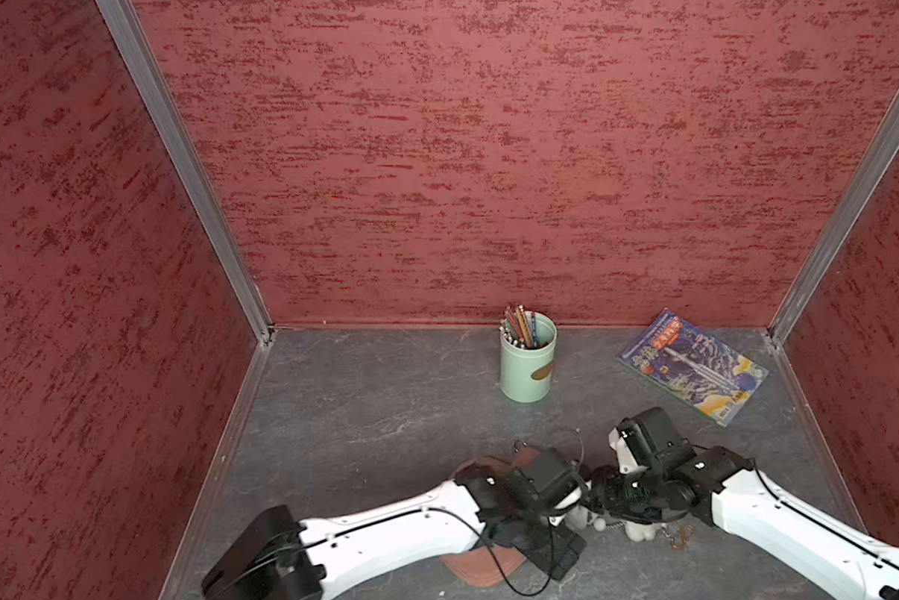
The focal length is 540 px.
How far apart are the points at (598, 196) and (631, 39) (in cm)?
26.4
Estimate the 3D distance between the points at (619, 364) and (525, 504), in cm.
61.1
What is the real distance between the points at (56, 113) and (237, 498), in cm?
62.5
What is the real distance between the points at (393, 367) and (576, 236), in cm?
47.2
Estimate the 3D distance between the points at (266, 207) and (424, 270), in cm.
32.4
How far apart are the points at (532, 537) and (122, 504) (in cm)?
61.8
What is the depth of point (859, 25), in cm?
79.5
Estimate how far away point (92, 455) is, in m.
0.746
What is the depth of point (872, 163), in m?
0.934
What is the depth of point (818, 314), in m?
1.140
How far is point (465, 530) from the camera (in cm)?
54.4
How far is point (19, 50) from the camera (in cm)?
62.9
